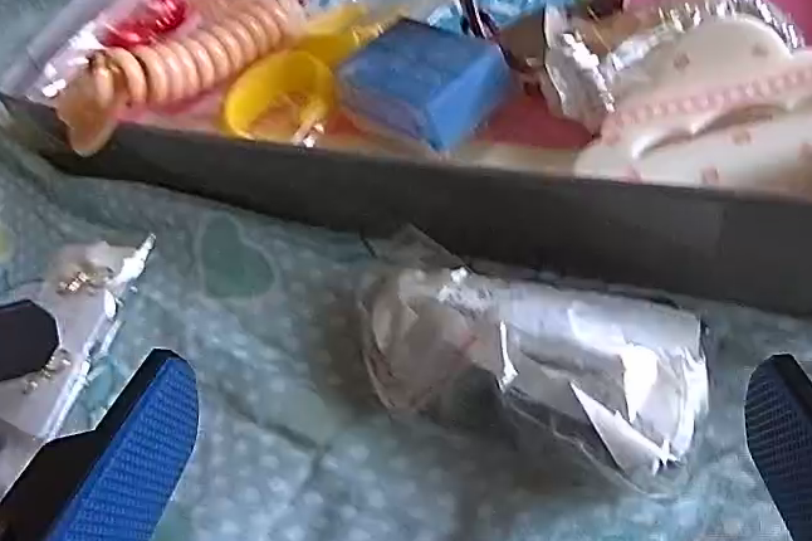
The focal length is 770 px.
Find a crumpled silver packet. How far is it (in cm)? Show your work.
Location: (541, 366)
Opposite edges: (516, 435), (550, 284)
Apparent size = √((550 − 516)² + (435 − 284)²) = 155 px
Actual size ≈ 3.1 cm
Distance = focal length × actual size / apparent size = 770 × 3.1 / 155 = 15.4 cm
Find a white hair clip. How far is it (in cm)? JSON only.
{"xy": [754, 115], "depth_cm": 15.7}
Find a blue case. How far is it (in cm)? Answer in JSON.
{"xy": [420, 83], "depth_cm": 19.7}
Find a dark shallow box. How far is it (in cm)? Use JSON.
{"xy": [603, 222], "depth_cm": 15.2}
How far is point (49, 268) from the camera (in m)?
0.219
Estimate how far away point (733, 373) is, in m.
0.152
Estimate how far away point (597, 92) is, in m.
0.184
